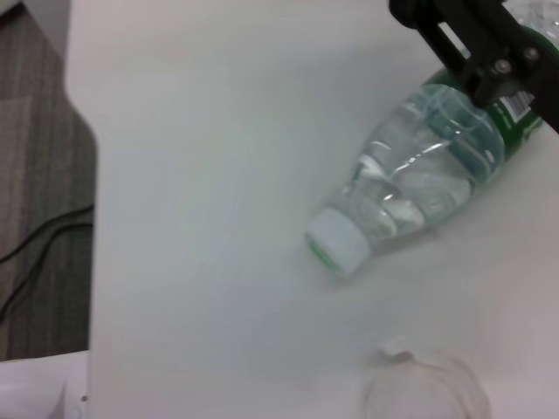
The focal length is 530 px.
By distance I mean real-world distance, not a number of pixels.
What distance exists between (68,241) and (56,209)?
0.085m

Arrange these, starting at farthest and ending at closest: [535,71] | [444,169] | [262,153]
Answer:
1. [262,153]
2. [444,169]
3. [535,71]

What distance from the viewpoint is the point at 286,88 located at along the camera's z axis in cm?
34.2

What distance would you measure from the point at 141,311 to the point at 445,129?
0.181 meters

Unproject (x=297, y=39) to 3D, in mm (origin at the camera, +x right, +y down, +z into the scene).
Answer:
(8, -116, 360)

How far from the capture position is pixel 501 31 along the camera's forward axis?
0.167 m

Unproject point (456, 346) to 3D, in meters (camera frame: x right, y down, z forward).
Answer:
(0.083, 0.067, 0.260)

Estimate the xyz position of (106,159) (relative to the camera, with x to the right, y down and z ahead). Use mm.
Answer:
(-111, -32, 329)

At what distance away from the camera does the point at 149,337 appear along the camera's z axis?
0.276 meters

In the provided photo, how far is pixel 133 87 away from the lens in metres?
0.353

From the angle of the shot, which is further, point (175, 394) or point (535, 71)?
point (175, 394)

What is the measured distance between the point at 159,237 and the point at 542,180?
217 millimetres

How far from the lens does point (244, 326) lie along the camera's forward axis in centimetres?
27.4

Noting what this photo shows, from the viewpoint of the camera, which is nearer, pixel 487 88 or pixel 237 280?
pixel 487 88

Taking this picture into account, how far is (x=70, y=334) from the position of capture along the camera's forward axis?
106.3 cm

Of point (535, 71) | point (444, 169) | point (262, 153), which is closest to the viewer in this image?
point (535, 71)

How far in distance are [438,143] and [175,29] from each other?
0.697ft

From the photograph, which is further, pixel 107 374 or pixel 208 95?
pixel 208 95

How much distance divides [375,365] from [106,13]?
1.006 ft

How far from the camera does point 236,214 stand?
0.995 feet

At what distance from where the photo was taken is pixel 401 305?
271mm

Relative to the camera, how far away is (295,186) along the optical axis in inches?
12.13

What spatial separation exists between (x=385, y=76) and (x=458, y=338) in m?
0.168
